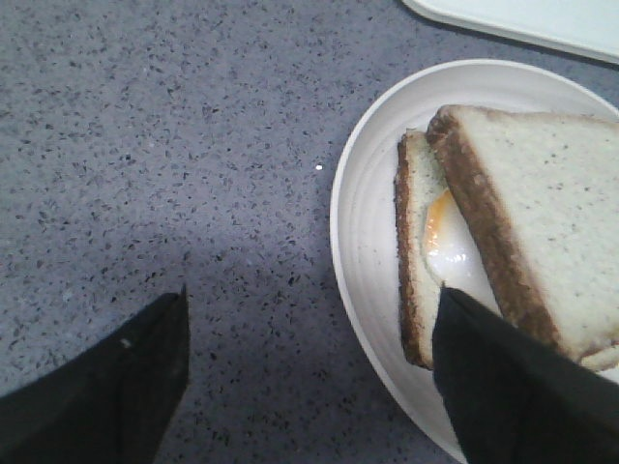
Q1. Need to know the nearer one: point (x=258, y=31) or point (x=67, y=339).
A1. Looks like point (x=67, y=339).

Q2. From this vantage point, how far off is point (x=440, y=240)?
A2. It's about 20.3 centimetres away.

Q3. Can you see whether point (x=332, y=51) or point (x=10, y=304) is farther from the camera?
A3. Point (x=332, y=51) is further away.

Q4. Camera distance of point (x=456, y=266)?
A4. 20.1 centimetres or so.

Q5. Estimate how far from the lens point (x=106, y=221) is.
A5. Point (x=106, y=221) sits about 19.8 centimetres away.

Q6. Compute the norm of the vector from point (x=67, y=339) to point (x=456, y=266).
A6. Close to 15.7 centimetres.

